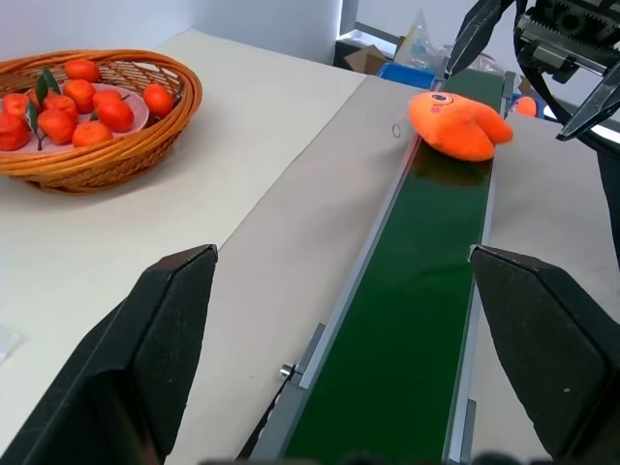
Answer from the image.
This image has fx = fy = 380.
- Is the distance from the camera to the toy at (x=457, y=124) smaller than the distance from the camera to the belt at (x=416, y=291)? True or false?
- False.
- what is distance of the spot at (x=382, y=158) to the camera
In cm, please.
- Approx. 47.6 centimeters.
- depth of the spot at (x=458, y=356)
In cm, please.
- Approx. 22.2 centimeters.
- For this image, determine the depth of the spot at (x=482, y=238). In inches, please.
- Approx. 11.8 inches.
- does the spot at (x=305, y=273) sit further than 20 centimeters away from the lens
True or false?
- True.
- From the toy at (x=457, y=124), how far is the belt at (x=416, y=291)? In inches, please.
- Approx. 7.5 inches.
